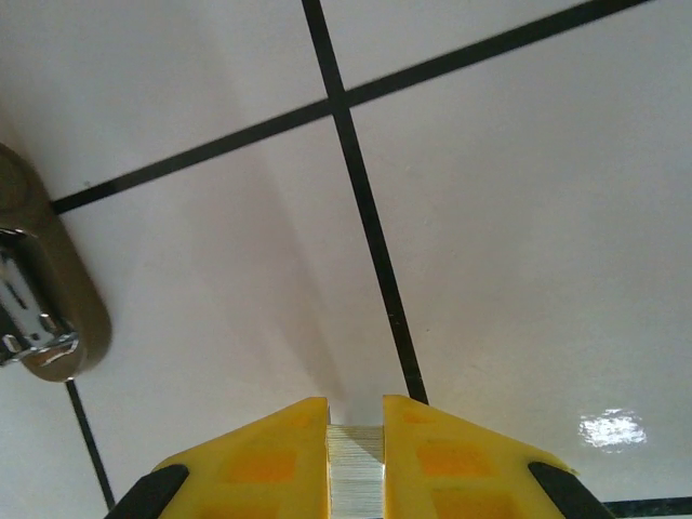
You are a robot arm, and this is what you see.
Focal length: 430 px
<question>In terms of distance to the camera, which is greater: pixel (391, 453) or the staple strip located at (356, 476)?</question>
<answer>the staple strip located at (356, 476)</answer>
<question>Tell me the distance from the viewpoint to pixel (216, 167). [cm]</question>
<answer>10 cm</answer>
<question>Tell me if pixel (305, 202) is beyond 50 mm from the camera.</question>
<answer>yes</answer>
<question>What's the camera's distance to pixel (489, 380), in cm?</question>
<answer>9 cm</answer>
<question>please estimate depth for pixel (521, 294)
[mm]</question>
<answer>89 mm</answer>
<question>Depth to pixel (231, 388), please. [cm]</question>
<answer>11 cm</answer>
